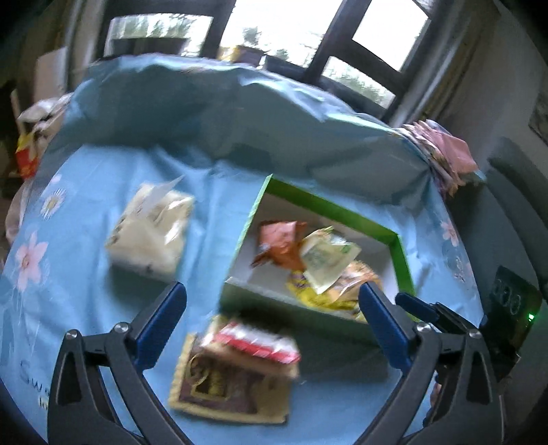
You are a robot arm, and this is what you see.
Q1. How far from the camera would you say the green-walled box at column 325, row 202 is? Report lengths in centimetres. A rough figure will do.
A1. It's roughly 34 cm from the lens.

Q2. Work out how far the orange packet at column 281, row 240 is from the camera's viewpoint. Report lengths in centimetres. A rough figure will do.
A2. It's about 28 cm away.

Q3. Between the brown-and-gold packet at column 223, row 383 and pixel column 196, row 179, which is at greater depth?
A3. Farther: pixel column 196, row 179

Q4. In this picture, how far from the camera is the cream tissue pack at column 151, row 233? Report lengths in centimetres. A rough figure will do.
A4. Around 20 cm.

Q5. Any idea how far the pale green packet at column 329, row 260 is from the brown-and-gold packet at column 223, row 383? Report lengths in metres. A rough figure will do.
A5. It's about 0.20 m.

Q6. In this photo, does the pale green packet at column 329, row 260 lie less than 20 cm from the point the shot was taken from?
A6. no

